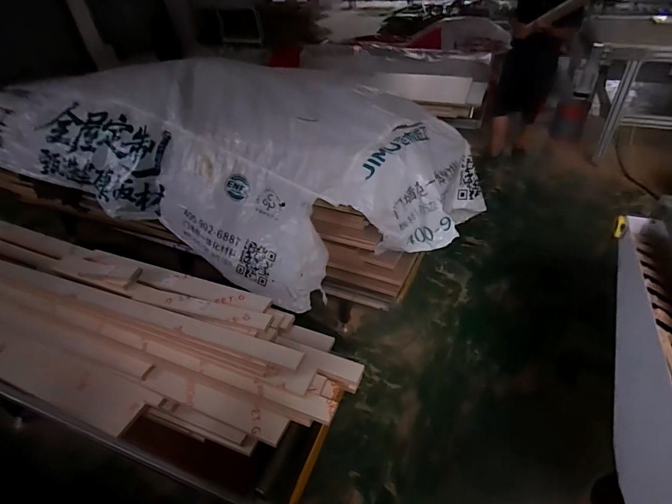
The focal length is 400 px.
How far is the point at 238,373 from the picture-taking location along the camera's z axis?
1086mm

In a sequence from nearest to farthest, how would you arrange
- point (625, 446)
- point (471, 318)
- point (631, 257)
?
point (625, 446), point (631, 257), point (471, 318)

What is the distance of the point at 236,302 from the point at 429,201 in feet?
2.453

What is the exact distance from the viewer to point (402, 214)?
1.405 metres

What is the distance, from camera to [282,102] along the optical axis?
5.175ft

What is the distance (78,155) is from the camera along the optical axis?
1987 mm

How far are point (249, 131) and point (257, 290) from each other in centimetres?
63.2

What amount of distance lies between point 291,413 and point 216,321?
0.333 m

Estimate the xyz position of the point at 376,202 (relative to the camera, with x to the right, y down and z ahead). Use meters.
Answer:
(0.132, -0.165, 1.320)

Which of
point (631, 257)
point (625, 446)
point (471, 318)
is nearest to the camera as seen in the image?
point (625, 446)

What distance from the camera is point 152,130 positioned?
68.40 inches

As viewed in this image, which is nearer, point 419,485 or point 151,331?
point 151,331

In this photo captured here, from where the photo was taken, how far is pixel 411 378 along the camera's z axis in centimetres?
176.0

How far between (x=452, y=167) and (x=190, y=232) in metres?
1.136

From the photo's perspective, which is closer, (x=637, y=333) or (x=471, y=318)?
(x=637, y=333)

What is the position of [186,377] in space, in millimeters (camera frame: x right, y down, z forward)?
(-435, 366, 1164)

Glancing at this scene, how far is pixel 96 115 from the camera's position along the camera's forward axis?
1900mm

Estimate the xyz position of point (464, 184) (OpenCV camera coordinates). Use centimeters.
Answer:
(60.2, -31.9, 188.1)

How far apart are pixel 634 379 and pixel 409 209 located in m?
0.786

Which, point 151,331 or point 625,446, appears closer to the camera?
point 625,446

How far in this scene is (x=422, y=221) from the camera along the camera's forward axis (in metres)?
1.441

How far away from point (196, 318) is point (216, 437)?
36.7cm

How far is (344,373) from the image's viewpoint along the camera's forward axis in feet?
3.566
